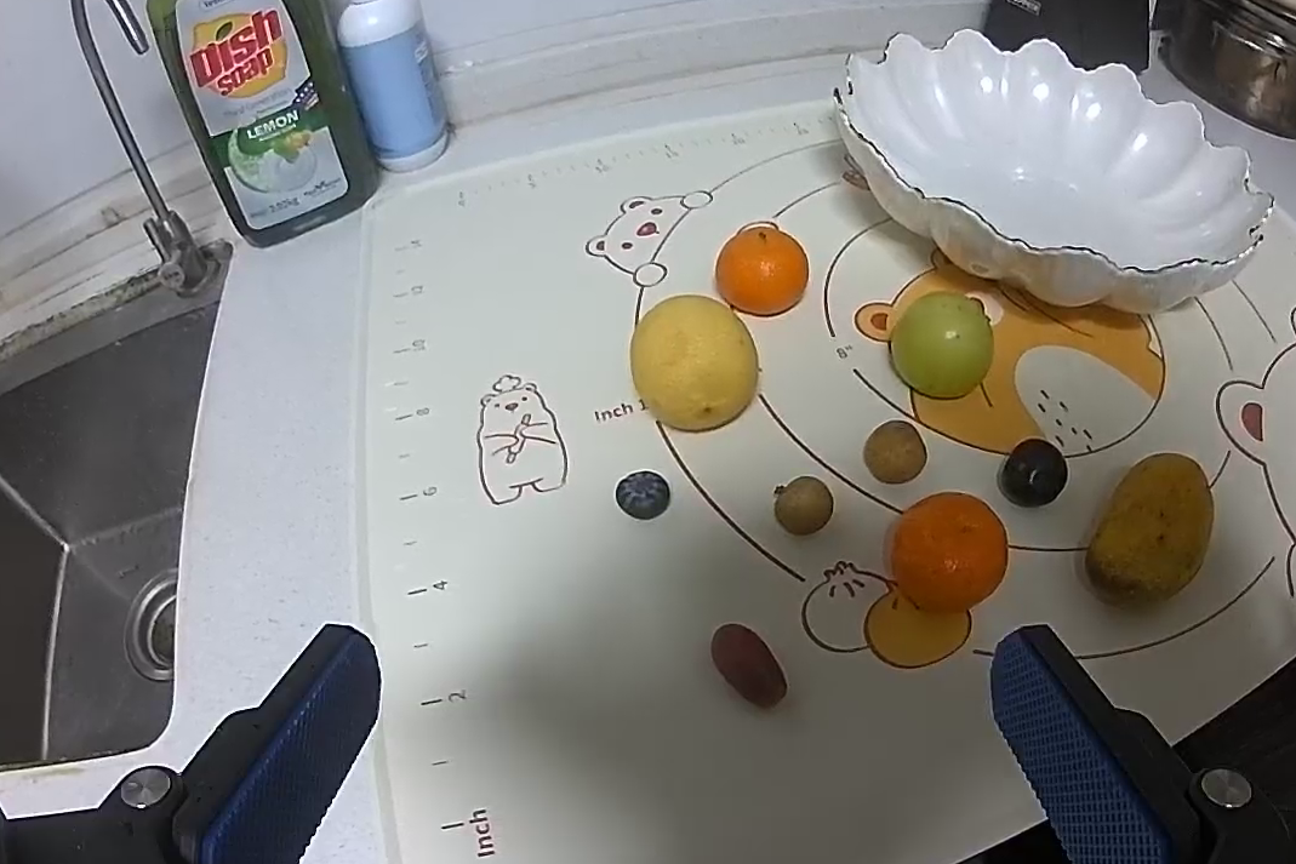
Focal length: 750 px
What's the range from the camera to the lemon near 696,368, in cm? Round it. 30
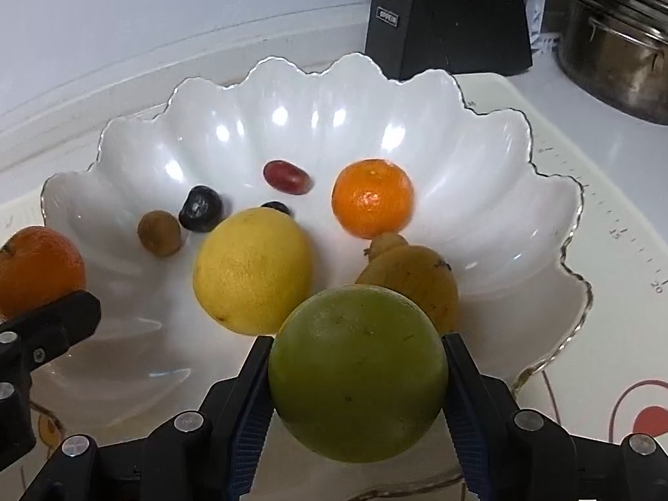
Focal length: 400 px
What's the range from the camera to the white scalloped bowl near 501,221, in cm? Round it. 20
